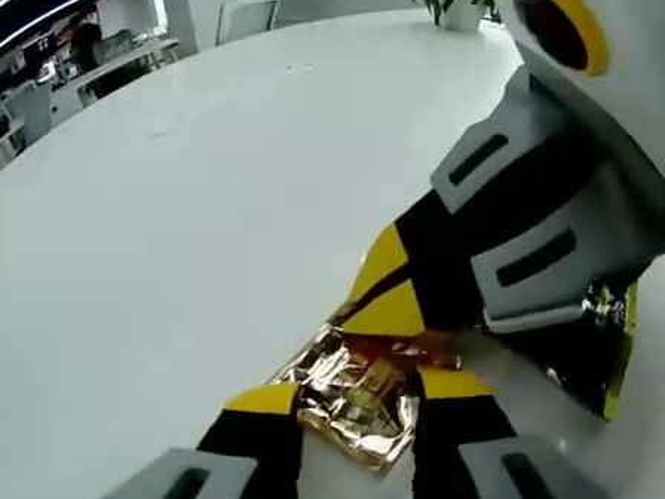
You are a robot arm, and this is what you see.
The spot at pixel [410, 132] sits 26 centimeters from the camera.
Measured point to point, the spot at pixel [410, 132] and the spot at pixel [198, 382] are 25 centimeters apart.
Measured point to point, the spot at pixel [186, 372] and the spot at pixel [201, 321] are 3 centimeters apart.
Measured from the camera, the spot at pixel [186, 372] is 13 centimeters away.
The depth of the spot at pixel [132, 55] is 167 centimeters.
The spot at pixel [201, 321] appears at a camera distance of 15 centimeters.
